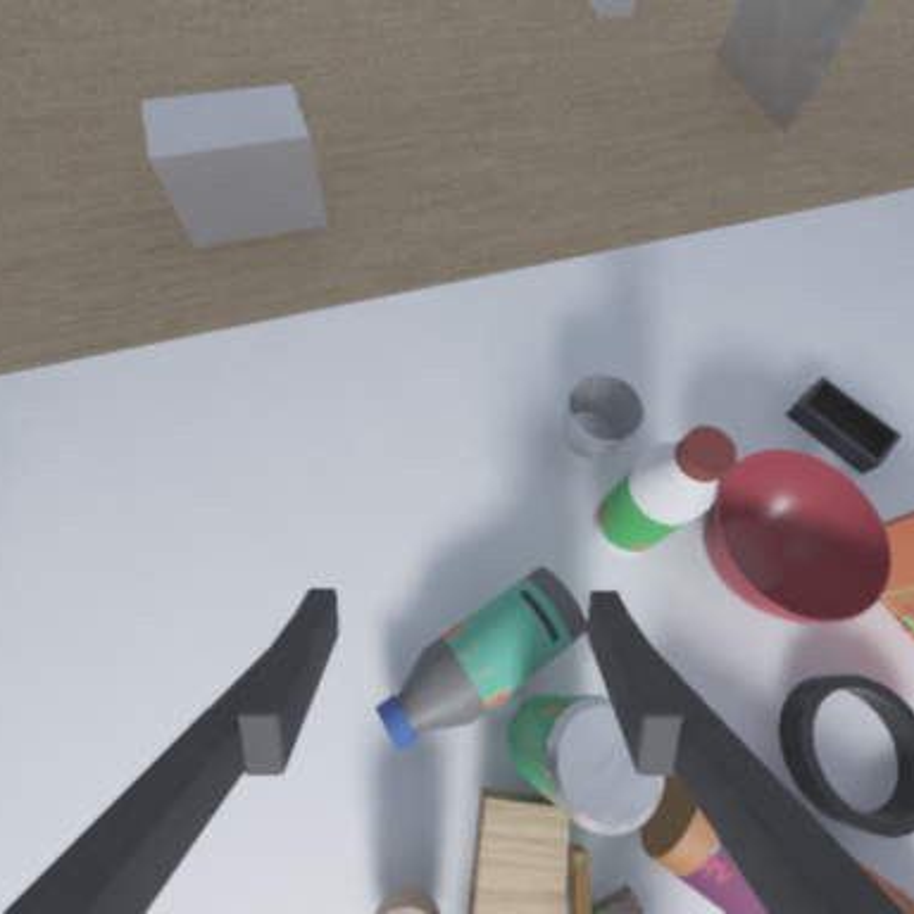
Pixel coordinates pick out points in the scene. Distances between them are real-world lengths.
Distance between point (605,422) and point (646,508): 13.7 centimetres
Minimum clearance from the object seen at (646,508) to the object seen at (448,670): 6.1 centimetres
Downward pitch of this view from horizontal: 65 degrees
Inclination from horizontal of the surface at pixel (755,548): 0 degrees
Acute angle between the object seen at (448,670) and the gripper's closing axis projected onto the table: 35 degrees
